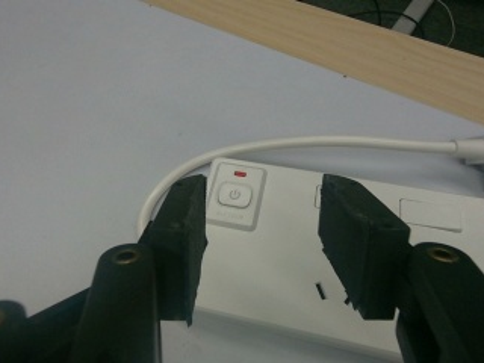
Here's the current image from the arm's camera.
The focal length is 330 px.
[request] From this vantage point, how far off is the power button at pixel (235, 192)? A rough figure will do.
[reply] roughly 7 inches
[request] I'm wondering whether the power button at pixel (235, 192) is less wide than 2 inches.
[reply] yes
